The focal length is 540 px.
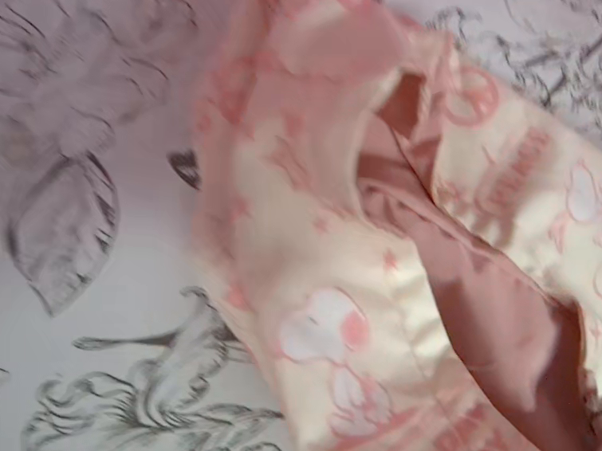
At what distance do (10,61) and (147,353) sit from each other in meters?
0.140

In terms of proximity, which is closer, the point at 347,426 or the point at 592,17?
the point at 347,426

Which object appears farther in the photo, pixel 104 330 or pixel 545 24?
pixel 545 24

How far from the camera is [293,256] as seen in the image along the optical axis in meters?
0.187

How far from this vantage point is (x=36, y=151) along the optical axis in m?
0.268

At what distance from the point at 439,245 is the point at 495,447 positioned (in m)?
0.083

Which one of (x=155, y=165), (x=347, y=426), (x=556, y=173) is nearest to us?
(x=347, y=426)

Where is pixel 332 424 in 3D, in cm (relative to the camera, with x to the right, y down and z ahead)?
(1.2, 6.1, 17.8)

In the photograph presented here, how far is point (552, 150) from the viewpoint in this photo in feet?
0.790

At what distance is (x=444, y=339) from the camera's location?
0.186 metres

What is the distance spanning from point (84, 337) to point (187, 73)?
0.398ft

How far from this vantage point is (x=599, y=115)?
0.272 metres

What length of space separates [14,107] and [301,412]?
189mm

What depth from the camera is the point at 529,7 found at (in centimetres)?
28.3

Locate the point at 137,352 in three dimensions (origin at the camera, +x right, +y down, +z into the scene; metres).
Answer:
(-0.067, 0.051, 0.251)

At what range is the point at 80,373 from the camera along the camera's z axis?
250 millimetres

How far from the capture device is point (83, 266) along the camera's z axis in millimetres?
258

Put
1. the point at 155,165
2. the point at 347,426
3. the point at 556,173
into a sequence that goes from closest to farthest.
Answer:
the point at 347,426, the point at 556,173, the point at 155,165

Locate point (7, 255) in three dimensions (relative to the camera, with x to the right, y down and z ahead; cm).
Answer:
(-12.0, 1.2, 25.9)

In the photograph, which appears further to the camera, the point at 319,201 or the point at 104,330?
the point at 104,330

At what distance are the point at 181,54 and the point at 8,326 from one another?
5.31 inches

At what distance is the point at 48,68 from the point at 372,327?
194 millimetres

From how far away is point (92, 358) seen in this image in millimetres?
251
